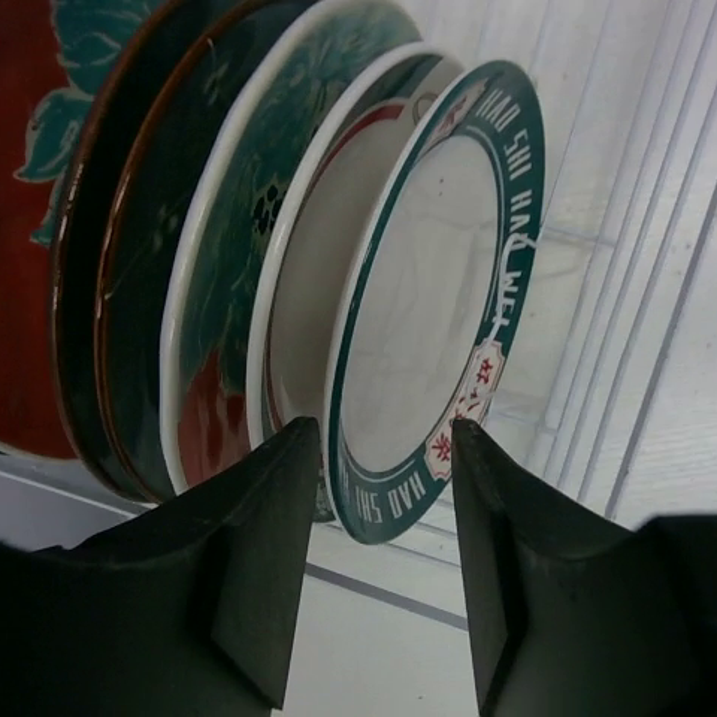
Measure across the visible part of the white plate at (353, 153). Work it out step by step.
Real size ≈ 13.7 cm
Opposite edges: (251, 439), (408, 45)
Apparent size = √((408 − 251)² + (439 − 45)²) = 424 px
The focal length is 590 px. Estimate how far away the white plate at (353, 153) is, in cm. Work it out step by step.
Depth = focal length × real size / apparent size = 590 × 13.7 / 424 = 19.1 cm
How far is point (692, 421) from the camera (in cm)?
34.1
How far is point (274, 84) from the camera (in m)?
0.15
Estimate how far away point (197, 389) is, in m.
0.17
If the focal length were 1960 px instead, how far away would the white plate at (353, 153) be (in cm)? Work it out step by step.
Depth = focal length × real size / apparent size = 1960 × 13.7 / 424 = 63.3 cm
